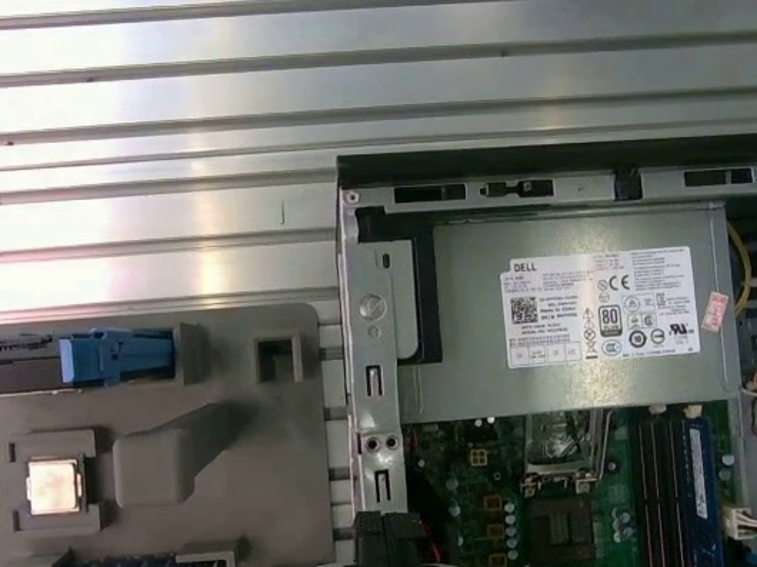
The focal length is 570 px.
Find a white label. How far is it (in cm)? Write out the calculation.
Location: (597, 306)
Endpoints: (504, 314), (694, 298)
Size in the image = √((694 - 504)² + (314 - 298)²) = 191 px
Actual size ≈ 7.6 cm
Distance from the camera = focal length × actual size / size in the image = 570 × 7.6 / 191 = 22.7 cm
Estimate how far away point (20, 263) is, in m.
0.38
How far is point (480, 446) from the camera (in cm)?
35.8
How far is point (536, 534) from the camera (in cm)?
35.7
